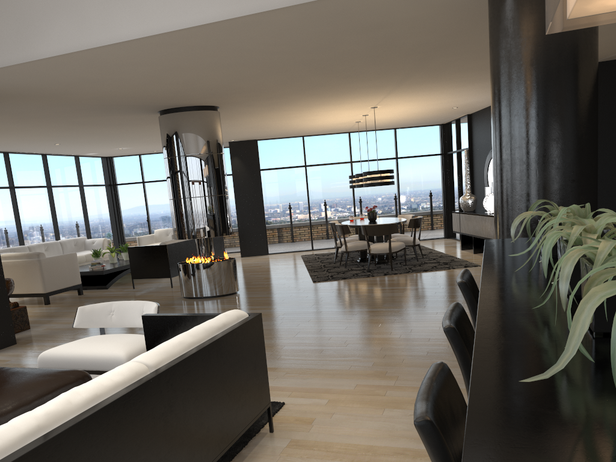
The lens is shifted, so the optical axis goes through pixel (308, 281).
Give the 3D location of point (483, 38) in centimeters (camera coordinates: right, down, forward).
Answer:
(170, -236, 515)

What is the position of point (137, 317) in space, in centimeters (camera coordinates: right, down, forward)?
(-137, 28, 427)

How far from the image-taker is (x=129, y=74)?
17.6 ft

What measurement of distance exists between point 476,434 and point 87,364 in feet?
11.6

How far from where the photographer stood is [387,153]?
1274 centimetres

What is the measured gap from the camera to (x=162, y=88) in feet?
20.1

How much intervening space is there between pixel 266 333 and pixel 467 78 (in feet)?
14.6

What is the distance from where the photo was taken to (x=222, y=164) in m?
7.70

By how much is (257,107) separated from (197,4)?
4.06 m

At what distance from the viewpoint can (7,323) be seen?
5.96 m

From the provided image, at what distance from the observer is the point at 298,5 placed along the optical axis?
3783mm

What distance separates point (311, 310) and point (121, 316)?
265cm

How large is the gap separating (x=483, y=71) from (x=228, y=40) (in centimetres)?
374

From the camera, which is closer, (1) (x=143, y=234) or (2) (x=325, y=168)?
(2) (x=325, y=168)

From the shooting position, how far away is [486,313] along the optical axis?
1.39 meters

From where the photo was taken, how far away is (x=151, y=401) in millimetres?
2110

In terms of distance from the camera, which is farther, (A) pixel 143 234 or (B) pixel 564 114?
(A) pixel 143 234

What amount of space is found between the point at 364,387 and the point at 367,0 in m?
2.78

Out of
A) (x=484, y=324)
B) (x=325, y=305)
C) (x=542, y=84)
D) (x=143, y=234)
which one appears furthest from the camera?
(x=143, y=234)

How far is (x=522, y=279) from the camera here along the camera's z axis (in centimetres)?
180

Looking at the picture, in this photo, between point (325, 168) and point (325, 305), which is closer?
point (325, 305)

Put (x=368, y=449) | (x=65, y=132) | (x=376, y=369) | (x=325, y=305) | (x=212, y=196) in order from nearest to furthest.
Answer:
1. (x=368, y=449)
2. (x=376, y=369)
3. (x=325, y=305)
4. (x=212, y=196)
5. (x=65, y=132)

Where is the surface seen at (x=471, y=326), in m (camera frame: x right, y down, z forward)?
(0.62, 0.17, 2.02)
